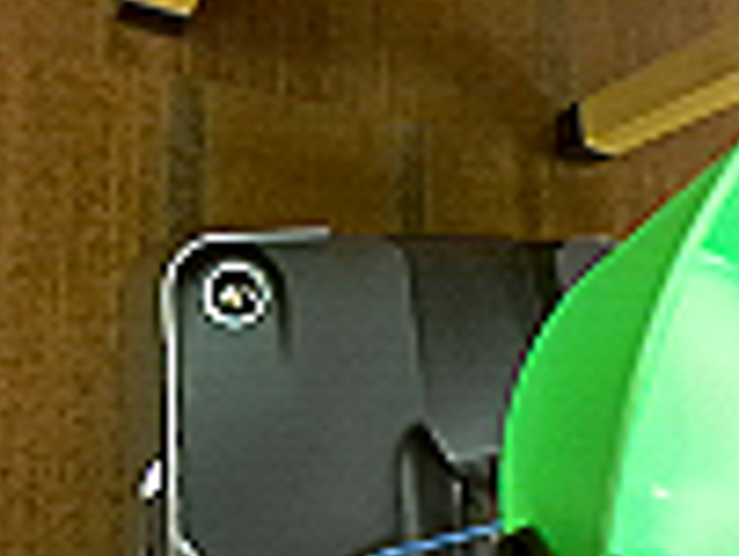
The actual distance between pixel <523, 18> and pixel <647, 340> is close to 44.4 inches.
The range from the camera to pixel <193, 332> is 21.6 inches.
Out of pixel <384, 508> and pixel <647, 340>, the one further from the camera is pixel <384, 508>.
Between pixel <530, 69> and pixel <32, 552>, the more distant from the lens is pixel <530, 69>.
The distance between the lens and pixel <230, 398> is 21.5 inches.
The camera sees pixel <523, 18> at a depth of 43.8 inches.
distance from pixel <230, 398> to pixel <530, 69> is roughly 32.2 inches
